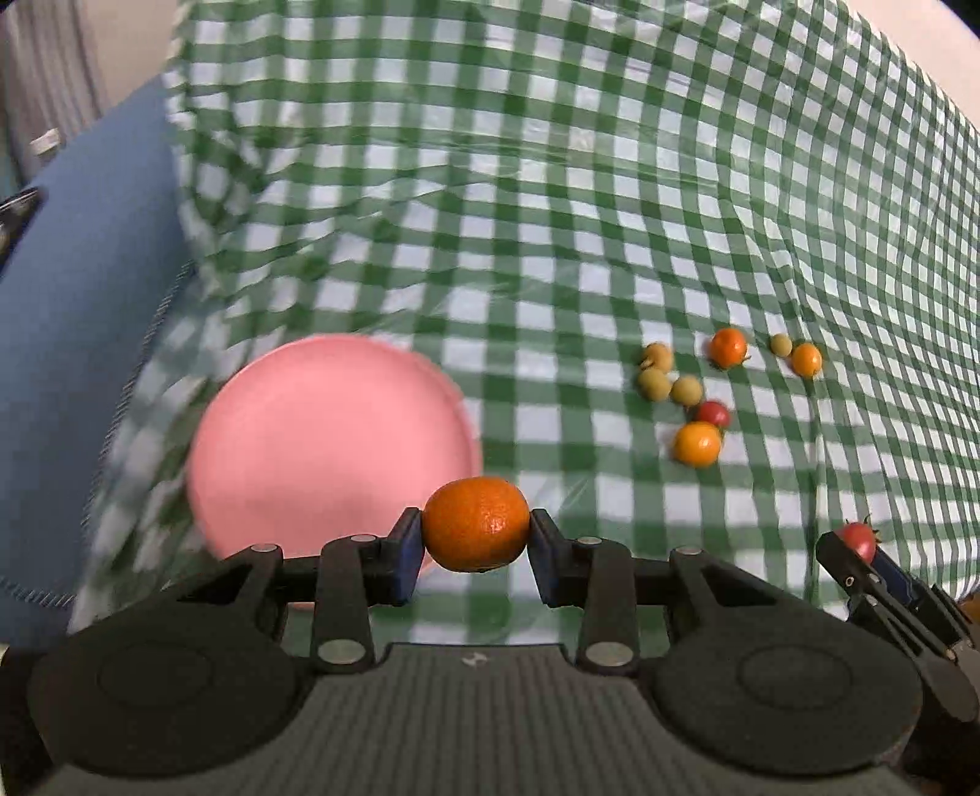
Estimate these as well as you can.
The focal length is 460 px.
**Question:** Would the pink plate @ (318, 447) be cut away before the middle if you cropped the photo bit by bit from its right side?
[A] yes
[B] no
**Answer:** B

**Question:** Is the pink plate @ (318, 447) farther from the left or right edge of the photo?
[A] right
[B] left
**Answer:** A

